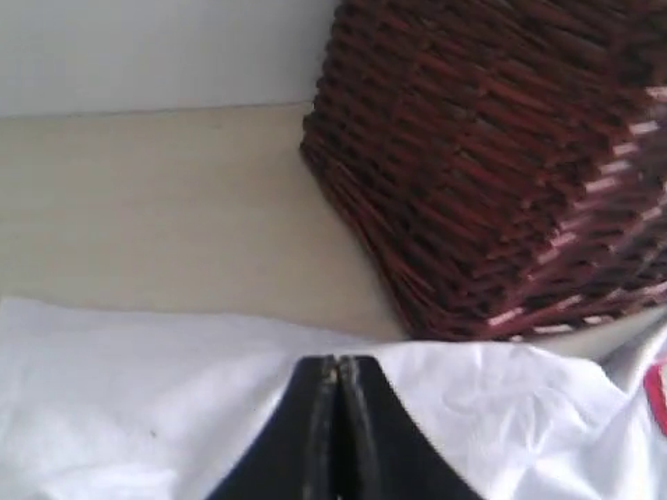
Question: Would you say point 103,446 lies more than 610 mm from where the camera is? Yes or no?
Answer: no

Question: Depth of point 571,472 from the viewer? Tell me briefly.
Answer: It's 380 mm away.

Question: In this picture, how far from the camera is point 18,113? Tell me briefly.
Answer: That's 484 mm.

Question: Which one's nearer, point 76,267 or point 642,212? Tell me briefly.
Answer: Point 642,212, by the look of it.

Question: So how far away from us is point 511,482 in this picture? Tell me briefly.
Answer: I'd estimate 365 mm.

